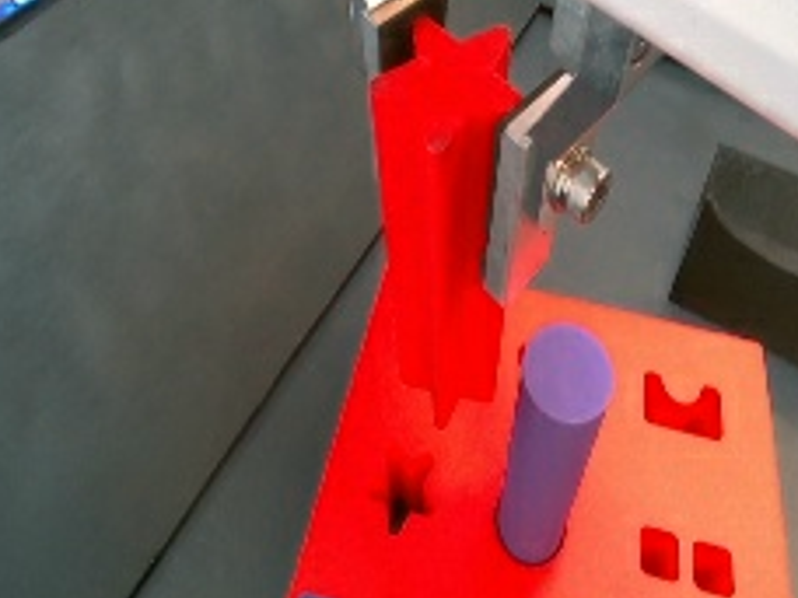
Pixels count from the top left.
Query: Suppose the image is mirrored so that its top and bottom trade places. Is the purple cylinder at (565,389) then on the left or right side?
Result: Right
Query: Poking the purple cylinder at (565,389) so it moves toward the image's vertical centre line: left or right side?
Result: Right
